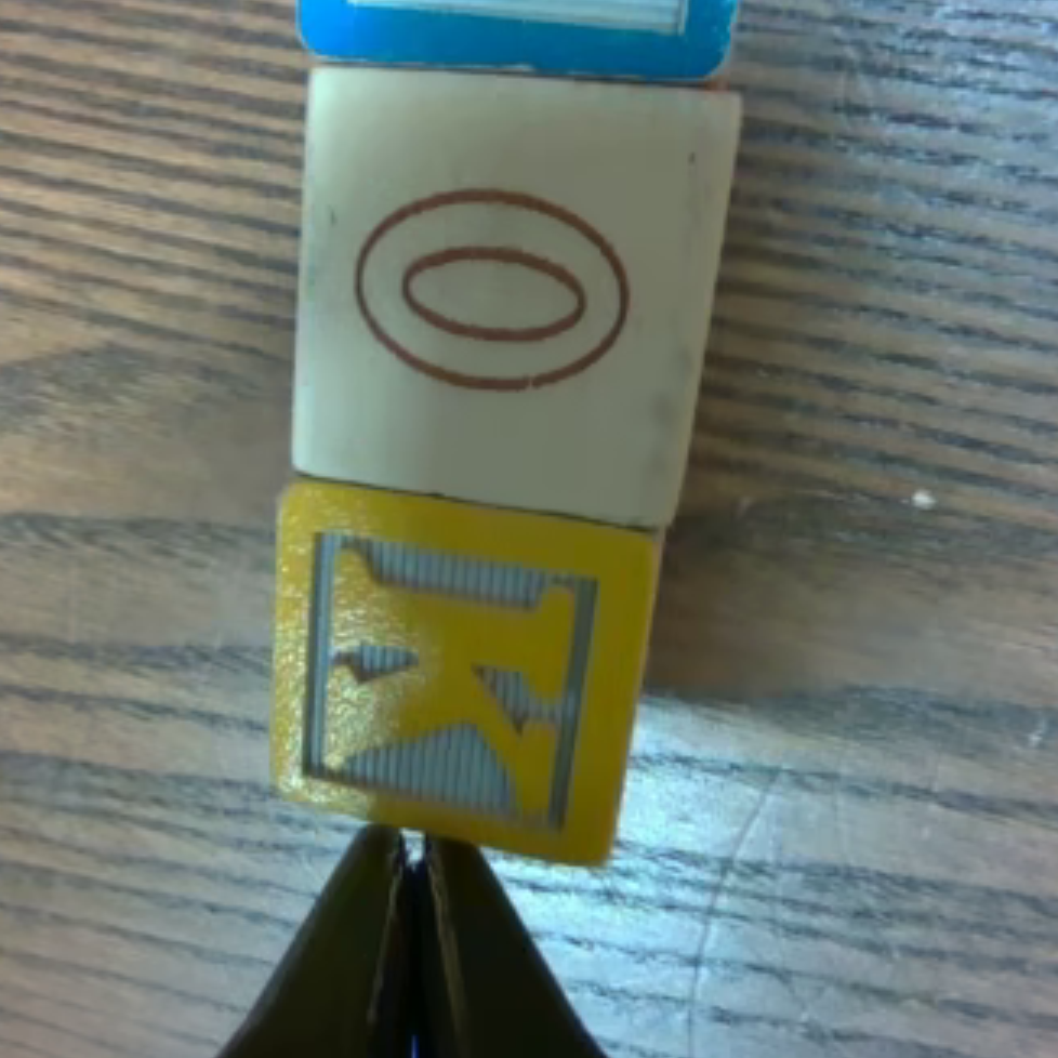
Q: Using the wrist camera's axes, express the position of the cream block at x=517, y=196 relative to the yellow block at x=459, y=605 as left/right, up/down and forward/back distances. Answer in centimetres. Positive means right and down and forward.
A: [+0.3, -2.9, -1.1]
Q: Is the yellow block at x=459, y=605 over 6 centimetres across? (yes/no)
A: No
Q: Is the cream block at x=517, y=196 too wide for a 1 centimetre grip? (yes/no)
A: Yes
